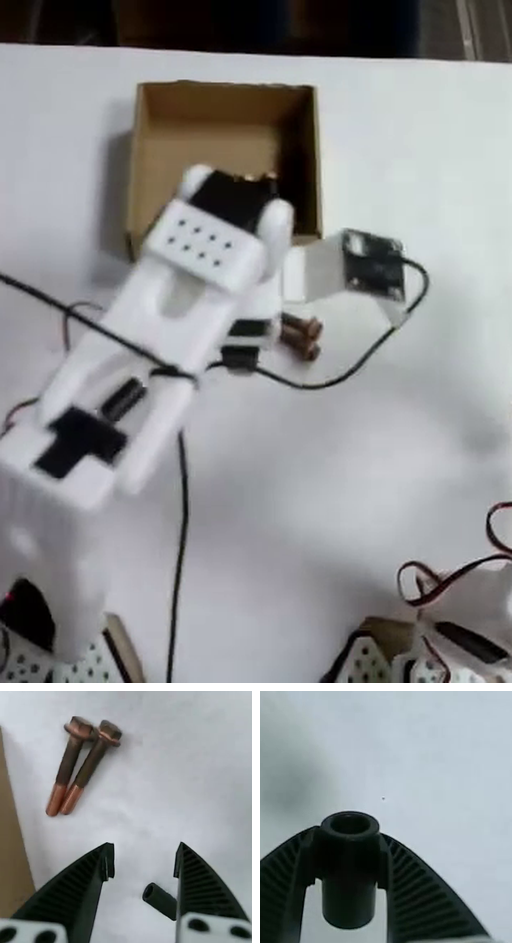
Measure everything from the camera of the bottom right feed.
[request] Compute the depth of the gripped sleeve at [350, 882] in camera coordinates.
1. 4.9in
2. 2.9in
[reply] 1
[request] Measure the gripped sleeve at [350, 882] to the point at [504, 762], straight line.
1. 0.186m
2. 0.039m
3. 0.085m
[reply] 3
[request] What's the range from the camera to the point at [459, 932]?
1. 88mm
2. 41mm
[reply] 1
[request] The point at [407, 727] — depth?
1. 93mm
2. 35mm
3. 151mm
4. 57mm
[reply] 3
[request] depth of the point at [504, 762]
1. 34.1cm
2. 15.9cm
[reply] 2
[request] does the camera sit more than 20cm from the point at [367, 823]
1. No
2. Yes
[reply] 1
